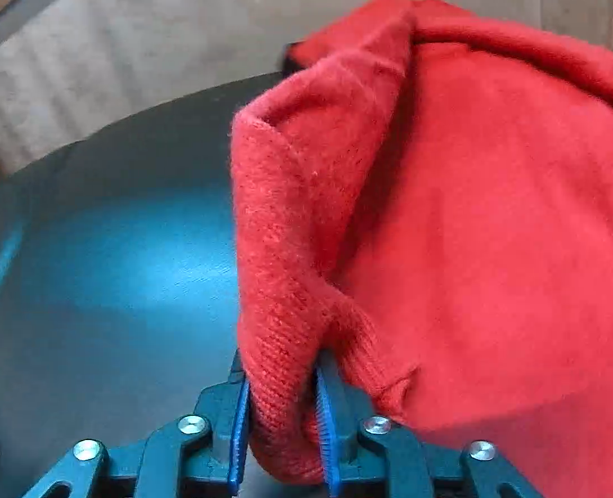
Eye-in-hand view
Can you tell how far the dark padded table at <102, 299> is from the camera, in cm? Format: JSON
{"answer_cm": 21.1}

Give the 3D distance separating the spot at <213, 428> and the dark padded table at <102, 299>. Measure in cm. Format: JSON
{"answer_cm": 18.6}

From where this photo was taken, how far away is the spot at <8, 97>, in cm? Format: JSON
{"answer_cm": 46.6}

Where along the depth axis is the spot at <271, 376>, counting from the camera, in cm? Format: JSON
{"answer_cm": 8.9}

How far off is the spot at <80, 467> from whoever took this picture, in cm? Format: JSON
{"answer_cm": 5.0}

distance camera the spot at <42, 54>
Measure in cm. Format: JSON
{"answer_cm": 42.5}

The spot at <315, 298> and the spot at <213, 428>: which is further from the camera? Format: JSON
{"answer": "spot at <315, 298>"}

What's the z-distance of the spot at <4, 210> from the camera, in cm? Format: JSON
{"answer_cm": 36.2}

